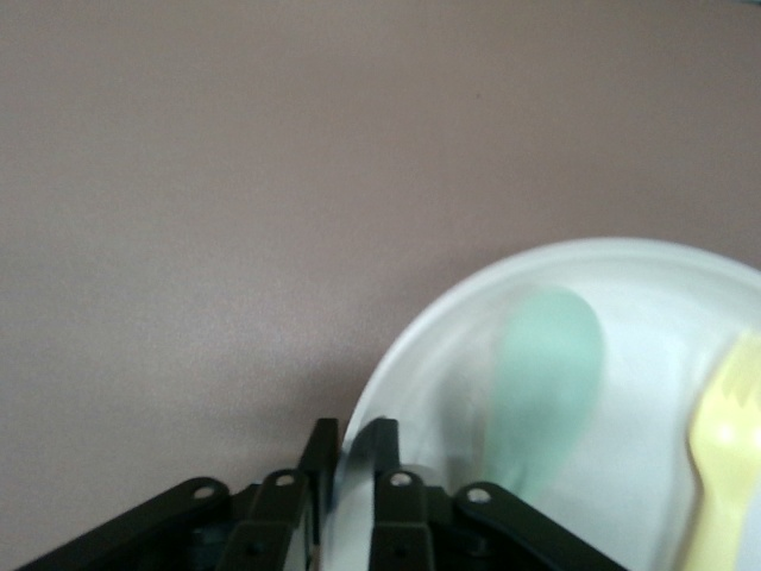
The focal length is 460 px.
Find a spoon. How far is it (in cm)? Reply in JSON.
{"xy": [545, 389], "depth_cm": 16.2}
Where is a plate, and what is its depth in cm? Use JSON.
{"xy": [672, 303], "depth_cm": 15.9}
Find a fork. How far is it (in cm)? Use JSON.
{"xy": [725, 431], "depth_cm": 15.8}
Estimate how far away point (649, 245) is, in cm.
18.5
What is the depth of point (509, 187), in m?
0.191
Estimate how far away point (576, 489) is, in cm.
16.1
